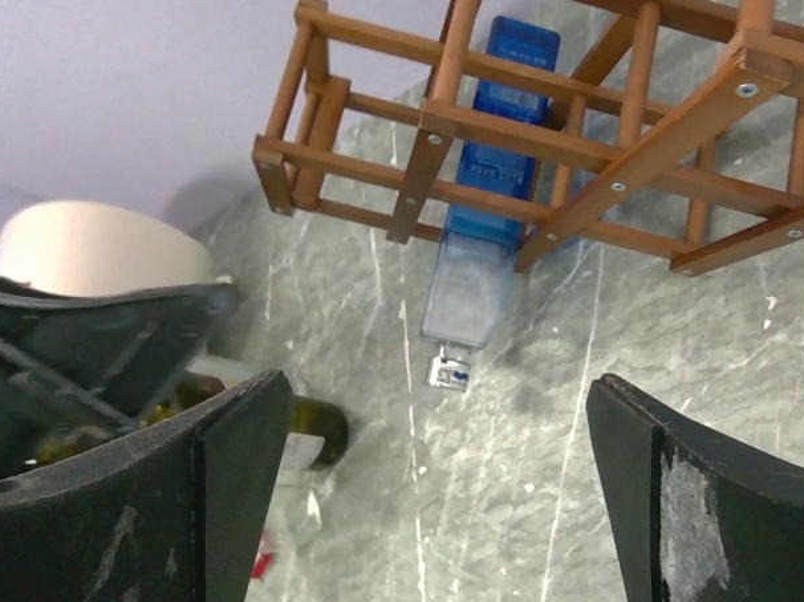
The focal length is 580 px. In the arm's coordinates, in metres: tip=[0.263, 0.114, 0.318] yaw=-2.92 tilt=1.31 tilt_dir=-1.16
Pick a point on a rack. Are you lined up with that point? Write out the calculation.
Rack: at (783, 59)
Spot straight below the gripper: (718, 481)
Gap right in the image ~ 0.093 m
Gap up in the image ~ 0.125 m
Image right, in the arm's axes = (cos(yaw), sin(yaw)) = (cos(-2.92), sin(-2.92)) = (-0.976, -0.220)
Image up, in the arm's axes = (-sin(yaw), cos(yaw)) = (0.220, -0.976)
Move = gap right * image right + gap up * image up = 0.093 * (-0.976, -0.220) + 0.125 * (0.220, -0.976) = (-0.063, -0.142) m
Goal = tip + move = (0.263, 0.114) + (-0.063, -0.142) = (0.200, -0.028) m
Distance to move = sqrt((-0.063)**2 + (-0.142)**2) = 0.155 m
Lined up (within 0.02 m)? 0.155 >= 0.02, so no
